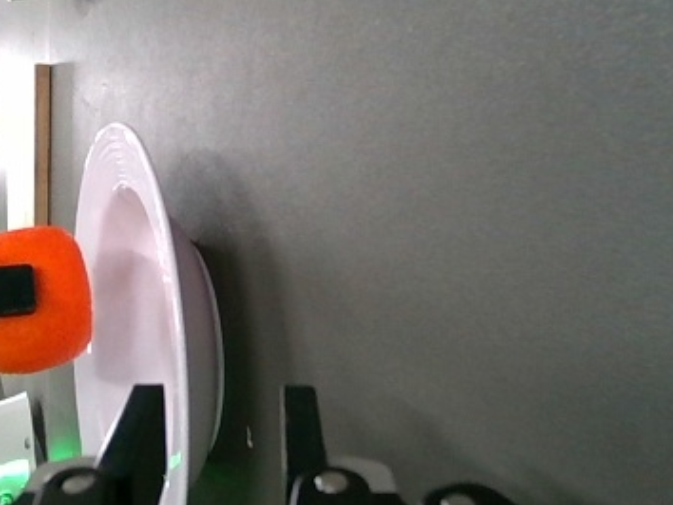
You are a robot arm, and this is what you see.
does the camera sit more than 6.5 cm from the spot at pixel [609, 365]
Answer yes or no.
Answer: Yes
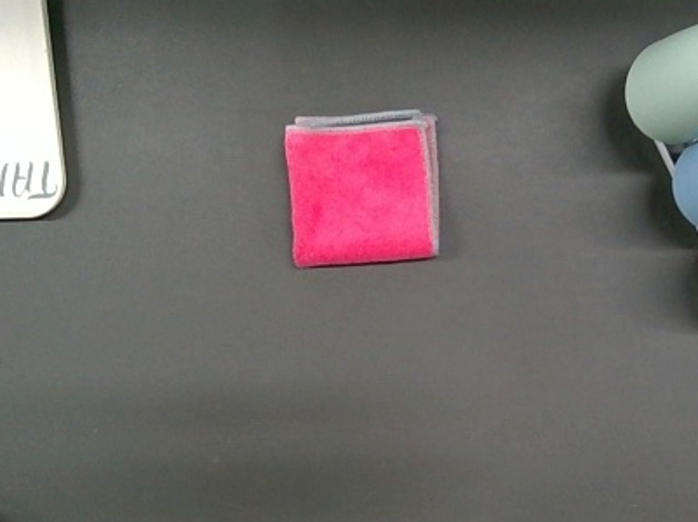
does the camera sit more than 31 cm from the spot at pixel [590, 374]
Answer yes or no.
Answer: Yes
